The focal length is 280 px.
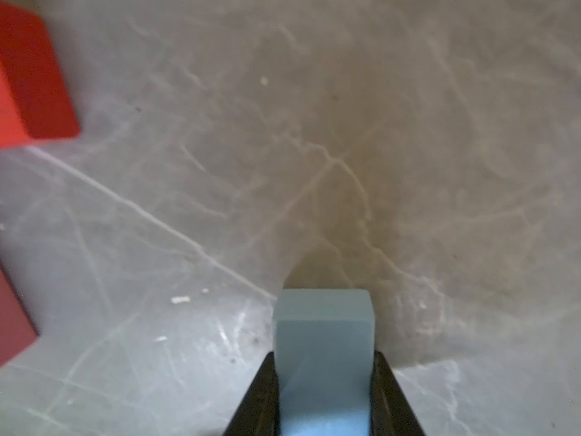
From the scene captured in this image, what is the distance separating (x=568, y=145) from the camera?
0.231ft

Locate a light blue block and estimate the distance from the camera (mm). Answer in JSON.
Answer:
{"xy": [324, 324], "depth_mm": 76}

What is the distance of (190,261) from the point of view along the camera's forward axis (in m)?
0.096

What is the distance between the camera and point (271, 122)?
8.0 centimetres

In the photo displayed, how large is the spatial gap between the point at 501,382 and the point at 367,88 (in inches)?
4.11

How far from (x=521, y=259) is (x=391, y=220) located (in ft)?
0.139

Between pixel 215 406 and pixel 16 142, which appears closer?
pixel 16 142

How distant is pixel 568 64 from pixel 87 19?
130 millimetres

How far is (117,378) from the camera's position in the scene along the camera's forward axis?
0.114m

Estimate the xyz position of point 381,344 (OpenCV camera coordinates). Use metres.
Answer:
(0.032, 0.041, 0.096)

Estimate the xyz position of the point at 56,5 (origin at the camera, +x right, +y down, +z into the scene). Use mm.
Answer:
(-62, -53, 80)

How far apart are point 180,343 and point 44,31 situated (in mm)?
95

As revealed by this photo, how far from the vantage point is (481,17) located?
0.216 feet

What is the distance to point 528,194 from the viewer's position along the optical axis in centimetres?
7.5

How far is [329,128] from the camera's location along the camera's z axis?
7.8cm

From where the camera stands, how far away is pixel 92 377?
0.115m

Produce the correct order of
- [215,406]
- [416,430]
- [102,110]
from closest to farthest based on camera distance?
[416,430], [102,110], [215,406]

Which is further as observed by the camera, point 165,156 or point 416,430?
point 165,156
